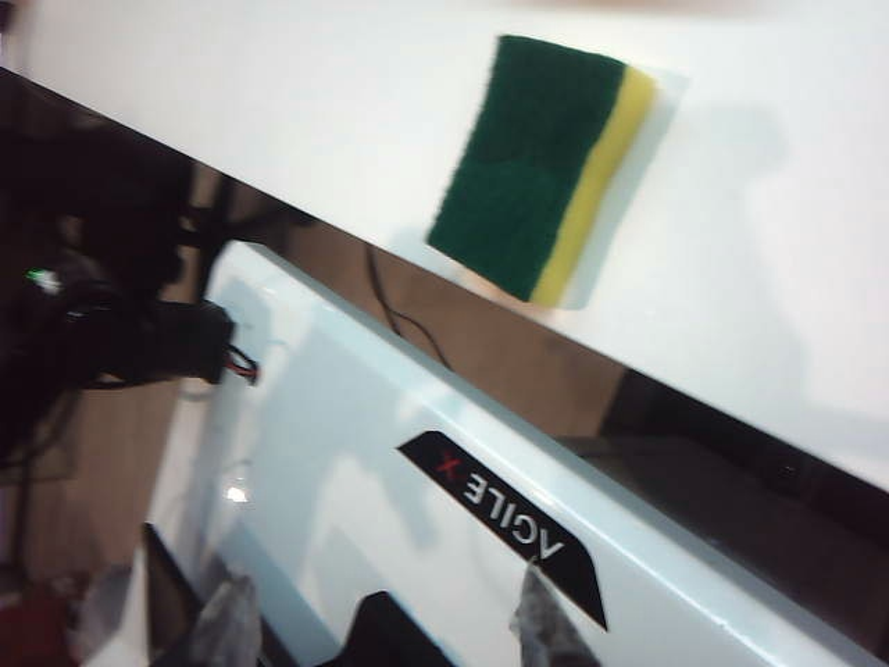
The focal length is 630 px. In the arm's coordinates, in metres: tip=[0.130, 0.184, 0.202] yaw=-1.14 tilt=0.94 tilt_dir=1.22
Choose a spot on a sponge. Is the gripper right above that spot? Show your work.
Sponge: at (549, 167)
Spot straight below the gripper: (792, 462)
Error right in the image ≈ -0.083 m
Error up in the image ≈ 0.116 m
Image right, in the arm's axes = (cos(yaw), sin(yaw)) = (cos(-1.14), sin(-1.14)) = (0.418, -0.909)
Image up, in the arm's axes = (-sin(yaw), cos(yaw)) = (0.909, 0.418)
Move = error right · image right + error up · image up = -0.083 · (0.418, -0.909) + 0.116 · (0.909, 0.418) = (0.071, 0.124) m
Target = tip + move = (0.130, 0.184) + (0.071, 0.124) = (0.201, 0.308) m
Length of the move = √(0.071² + 0.124²) = 0.143 m
Lined up (within 0.02 m)? 0.143 ≥ 0.02, so no
